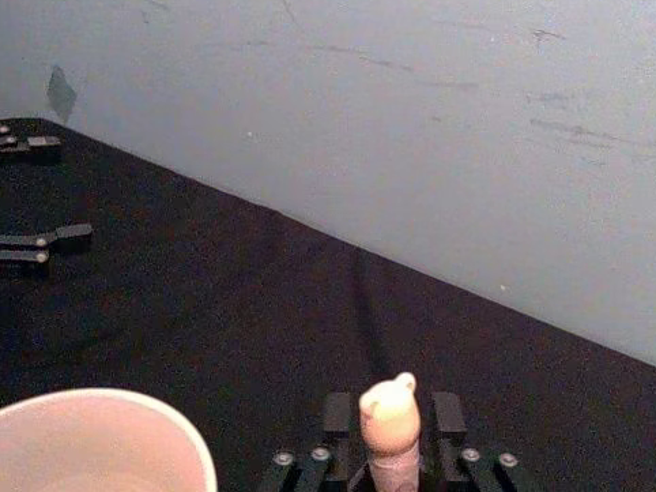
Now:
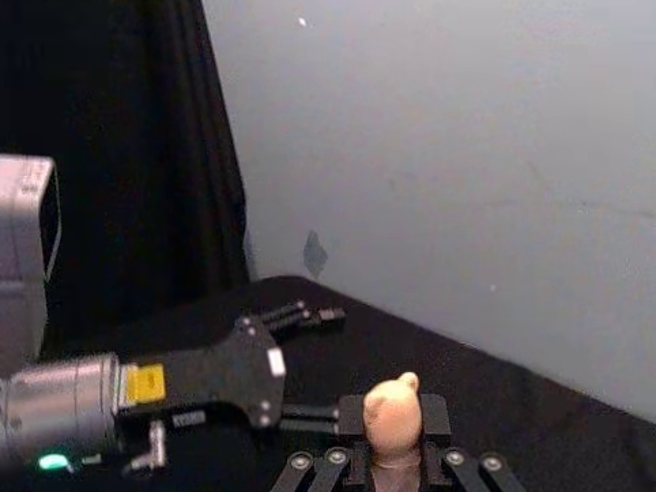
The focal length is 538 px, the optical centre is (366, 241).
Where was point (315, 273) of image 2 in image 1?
[63, 115]
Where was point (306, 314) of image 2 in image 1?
[11, 139]
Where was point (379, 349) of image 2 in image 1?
[131, 196]
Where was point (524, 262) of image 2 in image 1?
[278, 107]
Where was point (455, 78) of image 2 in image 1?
out of view
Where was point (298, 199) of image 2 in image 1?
[35, 25]
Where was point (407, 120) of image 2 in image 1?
out of view
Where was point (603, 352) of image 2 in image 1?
[345, 196]
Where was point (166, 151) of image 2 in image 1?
out of view
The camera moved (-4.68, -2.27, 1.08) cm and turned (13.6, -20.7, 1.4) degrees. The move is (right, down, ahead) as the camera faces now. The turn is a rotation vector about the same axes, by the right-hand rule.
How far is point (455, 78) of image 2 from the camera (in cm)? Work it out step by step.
In image 1: out of view, so can't triangulate
Depth ≈ 52.2 cm
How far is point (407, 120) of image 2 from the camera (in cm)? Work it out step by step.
In image 1: out of view, so can't triangulate
Depth ≈ 58.6 cm
